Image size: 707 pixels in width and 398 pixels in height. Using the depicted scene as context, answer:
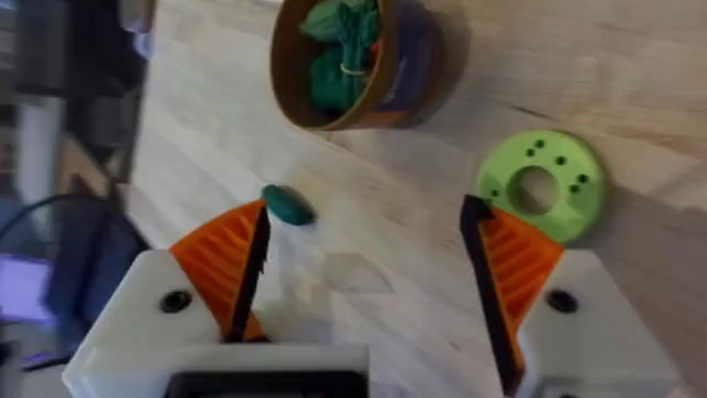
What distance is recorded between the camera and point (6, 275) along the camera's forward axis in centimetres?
156.1

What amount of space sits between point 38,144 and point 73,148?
769 mm

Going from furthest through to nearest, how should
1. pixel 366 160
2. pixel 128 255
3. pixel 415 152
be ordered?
pixel 128 255 > pixel 366 160 > pixel 415 152

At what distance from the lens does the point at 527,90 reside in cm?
31.0

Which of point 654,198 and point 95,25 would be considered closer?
point 654,198

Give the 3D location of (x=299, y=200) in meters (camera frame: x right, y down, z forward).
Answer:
(-0.073, 0.010, 0.505)

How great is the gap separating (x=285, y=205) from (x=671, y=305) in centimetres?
37.0

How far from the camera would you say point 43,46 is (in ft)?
5.873

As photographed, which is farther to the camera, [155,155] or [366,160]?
[155,155]

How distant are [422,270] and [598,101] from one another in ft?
0.666

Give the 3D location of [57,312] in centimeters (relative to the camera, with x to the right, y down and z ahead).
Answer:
(-85.1, 33.9, 114.3)

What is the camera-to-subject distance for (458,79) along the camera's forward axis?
1.148ft

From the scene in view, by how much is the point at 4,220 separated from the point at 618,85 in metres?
3.319

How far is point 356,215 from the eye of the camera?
0.441 meters

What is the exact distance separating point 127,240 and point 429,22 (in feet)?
2.942

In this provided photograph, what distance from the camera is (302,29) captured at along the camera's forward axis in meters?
0.370

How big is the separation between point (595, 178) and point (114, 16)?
7.267ft

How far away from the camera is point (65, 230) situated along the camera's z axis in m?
1.061

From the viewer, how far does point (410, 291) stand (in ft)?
1.303

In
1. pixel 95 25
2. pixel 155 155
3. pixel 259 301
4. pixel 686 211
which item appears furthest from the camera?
pixel 95 25

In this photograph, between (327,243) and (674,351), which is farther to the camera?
(327,243)

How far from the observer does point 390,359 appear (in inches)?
16.43

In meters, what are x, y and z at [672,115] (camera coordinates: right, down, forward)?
(0.196, -0.048, 0.251)
